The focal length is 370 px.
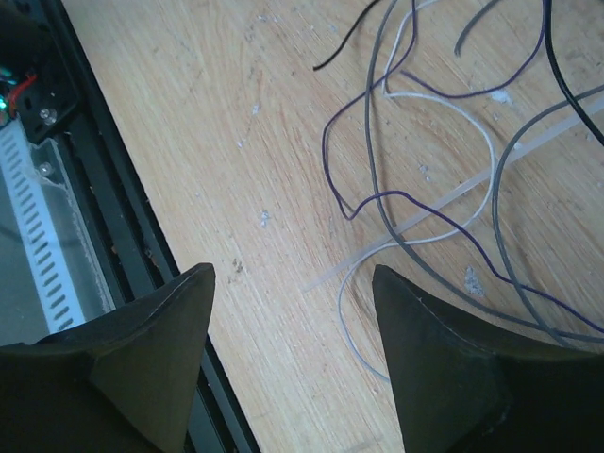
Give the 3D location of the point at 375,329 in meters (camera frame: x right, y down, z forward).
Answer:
(0.043, 0.061, 0.225)

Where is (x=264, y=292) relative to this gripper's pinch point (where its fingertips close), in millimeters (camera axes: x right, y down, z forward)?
(-21, 25, 104)

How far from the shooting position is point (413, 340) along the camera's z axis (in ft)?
0.327

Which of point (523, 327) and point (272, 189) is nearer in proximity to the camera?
point (523, 327)

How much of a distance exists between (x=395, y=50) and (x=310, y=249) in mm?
148

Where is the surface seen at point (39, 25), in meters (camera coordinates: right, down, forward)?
(-0.266, -0.203, 0.368)

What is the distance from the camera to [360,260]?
0.235m

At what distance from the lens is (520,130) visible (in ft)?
0.713

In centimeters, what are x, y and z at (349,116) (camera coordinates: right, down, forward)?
(3.1, -7.8, 25.6)

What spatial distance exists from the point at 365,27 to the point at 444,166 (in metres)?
0.119

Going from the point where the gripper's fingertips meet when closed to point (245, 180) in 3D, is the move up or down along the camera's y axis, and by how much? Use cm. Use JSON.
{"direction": "up", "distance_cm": 5.4}

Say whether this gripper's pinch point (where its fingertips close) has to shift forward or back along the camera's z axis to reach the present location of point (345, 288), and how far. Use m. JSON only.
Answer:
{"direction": "forward", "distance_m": 0.086}

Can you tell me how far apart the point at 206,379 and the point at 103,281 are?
11.9 centimetres

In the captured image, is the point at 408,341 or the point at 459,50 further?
the point at 459,50

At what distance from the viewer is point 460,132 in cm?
22.9

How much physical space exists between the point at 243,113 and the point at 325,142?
0.074 meters

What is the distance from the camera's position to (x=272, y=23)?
0.292 metres

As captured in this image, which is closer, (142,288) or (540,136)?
(540,136)

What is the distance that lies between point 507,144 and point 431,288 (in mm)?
96

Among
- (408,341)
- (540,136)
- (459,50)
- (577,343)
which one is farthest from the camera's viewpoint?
(459,50)

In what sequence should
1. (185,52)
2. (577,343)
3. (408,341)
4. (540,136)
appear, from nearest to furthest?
(408,341) < (577,343) < (540,136) < (185,52)

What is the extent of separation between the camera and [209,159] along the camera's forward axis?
28.9cm

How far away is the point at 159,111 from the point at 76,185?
10.2 centimetres

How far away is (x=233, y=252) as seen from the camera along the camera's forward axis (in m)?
0.267

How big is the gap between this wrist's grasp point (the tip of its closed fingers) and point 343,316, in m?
0.096

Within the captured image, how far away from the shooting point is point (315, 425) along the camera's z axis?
0.742 feet

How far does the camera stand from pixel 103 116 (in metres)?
0.334
